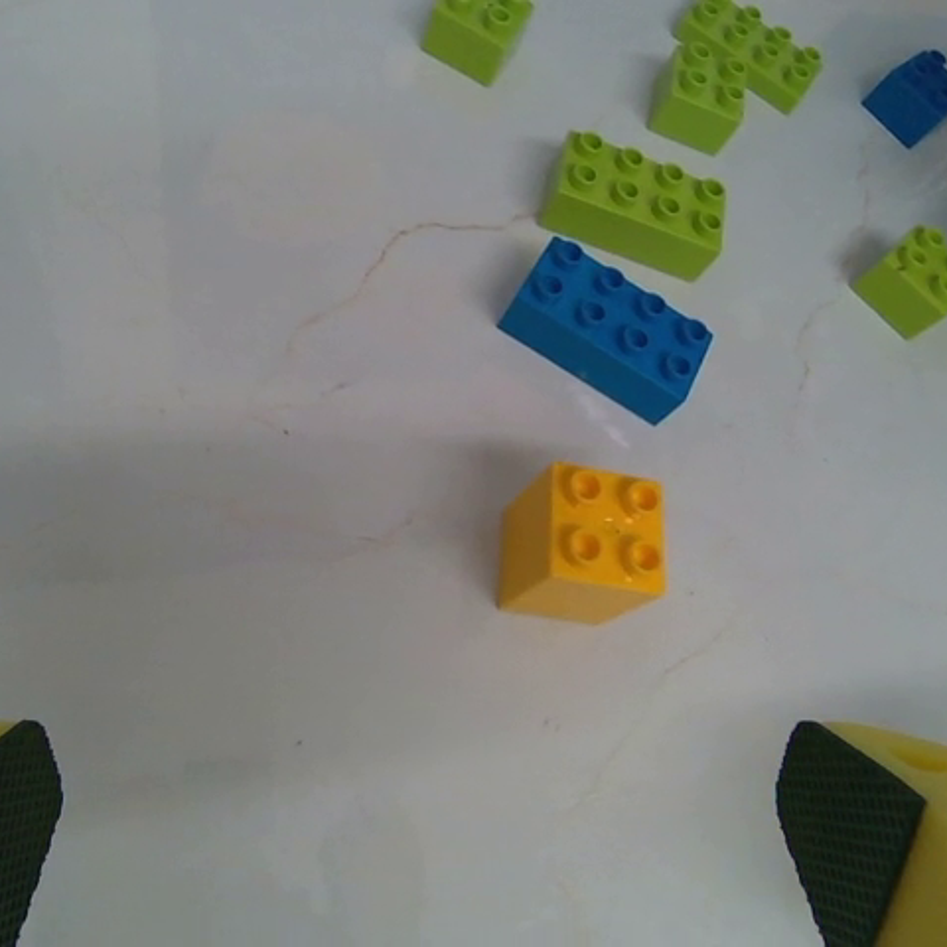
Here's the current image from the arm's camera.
Q1. What distance is the blue brick located at x=577, y=310 from the robot's fingertips (centimeters)? No need to be exact. Say it as you would aloud.
A1. eighteen centimetres

Q2. If the hand keeps moving straight where it points, how far until the fingertips are level with the lime green lego brick located at x=472, y=34 (centimeters)? No need to be exact. Say it as you would aloud.
A2. twenty-six centimetres

Q3. Alignment to the lime green lego brick located at x=472, y=34, two components please: lateral and vertical. In centimeters, please. No need to be exact. Say it as you would aloud.
A3. right by two centimetres, up by nine centimetres

